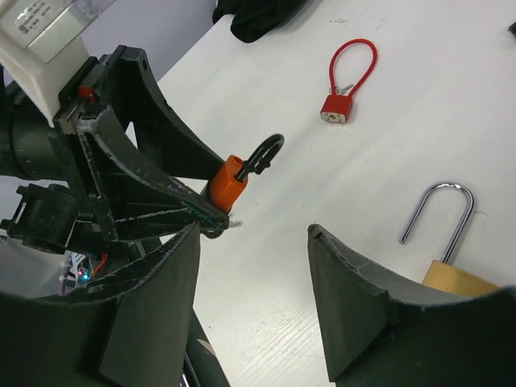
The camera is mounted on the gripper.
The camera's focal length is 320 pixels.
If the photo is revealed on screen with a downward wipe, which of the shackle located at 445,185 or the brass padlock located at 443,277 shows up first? The shackle.
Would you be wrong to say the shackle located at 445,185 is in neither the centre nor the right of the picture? Yes.
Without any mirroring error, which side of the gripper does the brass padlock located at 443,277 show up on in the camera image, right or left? Right.
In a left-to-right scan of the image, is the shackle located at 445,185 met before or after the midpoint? After.
